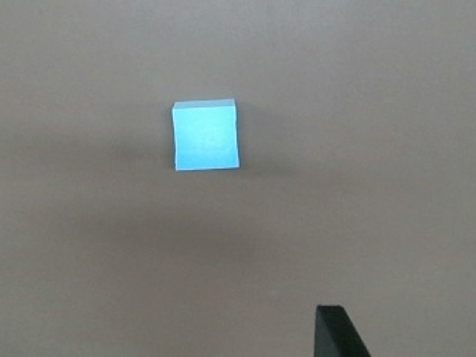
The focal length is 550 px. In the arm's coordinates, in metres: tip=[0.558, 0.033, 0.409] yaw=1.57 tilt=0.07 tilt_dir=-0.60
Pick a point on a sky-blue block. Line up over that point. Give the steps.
Sky-blue block: at (206, 140)
Where the gripper would land: (194, 117)
Gap right in the image ≈ 0.011 m
Gap up in the image ≈ -0.023 m
Image right, in the arm's axes = (cos(yaw), sin(yaw)) = (cos(1.57), sin(1.57)) = (0.001, 1.000)
Image up, in the arm's axes = (-sin(yaw), cos(yaw)) = (-1.000, 0.001)
Move = gap right × image right + gap up × image up = 0.011 × (0.001, 1.000) + (-0.023) × (-1.000, 0.001) = (0.023, 0.011) m
Goal = tip + move = (0.558, 0.033) + (0.023, 0.011) = (0.581, 0.044) m
Distance to move = √(0.023² + 0.011²) = 0.025 m
Lined up before moving (within 0.02 m)? 0.025 ≥ 0.02, so no
